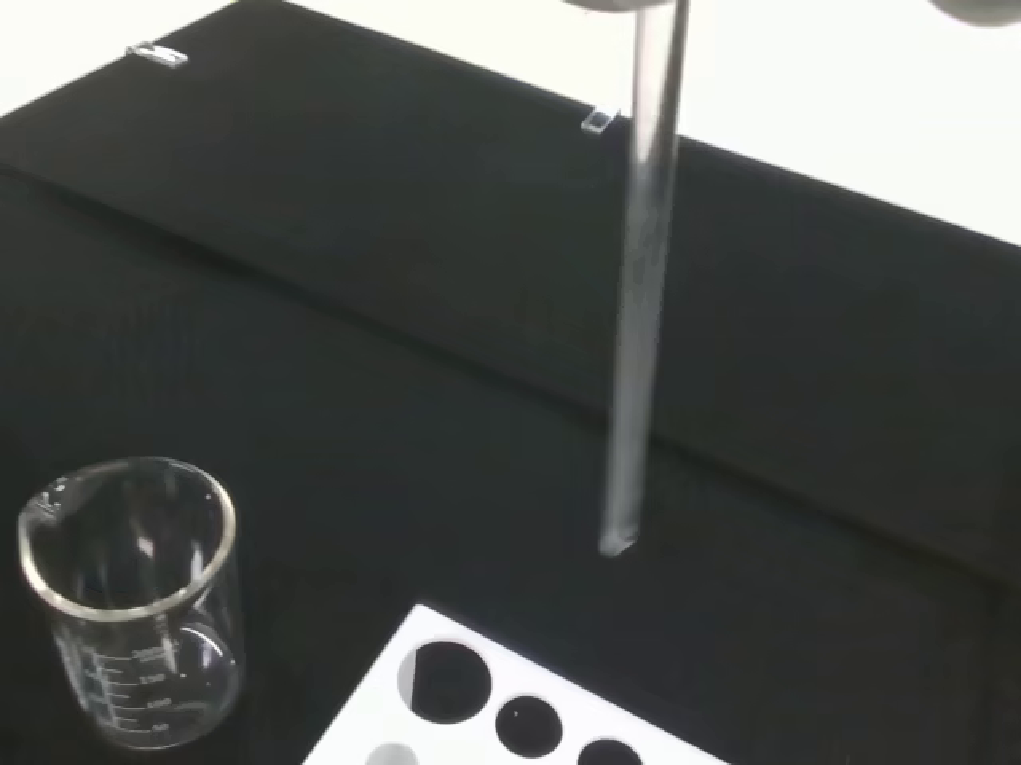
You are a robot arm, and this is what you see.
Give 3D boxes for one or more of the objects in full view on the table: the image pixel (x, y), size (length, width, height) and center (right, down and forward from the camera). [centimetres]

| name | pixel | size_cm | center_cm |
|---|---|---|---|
| glass beaker | [131, 561] | [6.8, 6.5, 9.8] | [-13.4, 8.6, 36.6] |

